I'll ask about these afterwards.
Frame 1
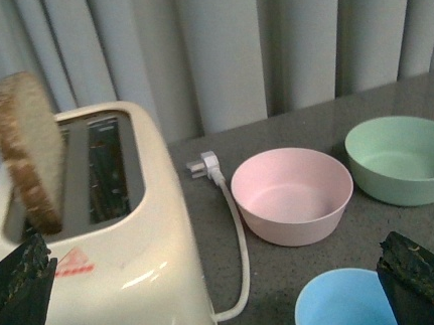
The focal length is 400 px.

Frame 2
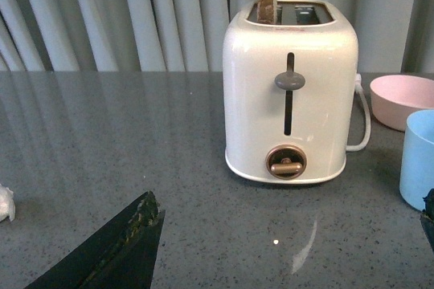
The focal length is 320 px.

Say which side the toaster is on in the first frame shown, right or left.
left

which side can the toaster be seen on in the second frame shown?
right

